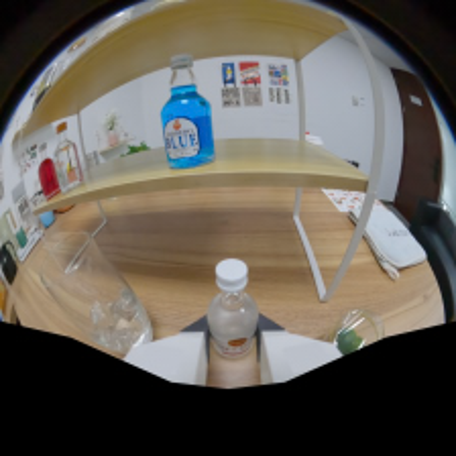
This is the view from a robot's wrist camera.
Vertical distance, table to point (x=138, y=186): 15 centimeters
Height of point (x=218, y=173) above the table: 16 centimeters
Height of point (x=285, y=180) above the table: 15 centimeters
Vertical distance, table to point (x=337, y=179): 16 centimeters
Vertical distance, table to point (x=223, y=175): 16 centimeters
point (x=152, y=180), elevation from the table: 16 centimeters
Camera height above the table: 19 centimeters
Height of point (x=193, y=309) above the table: 0 centimeters
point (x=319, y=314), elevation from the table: 0 centimeters
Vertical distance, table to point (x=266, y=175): 16 centimeters
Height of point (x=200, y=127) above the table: 19 centimeters
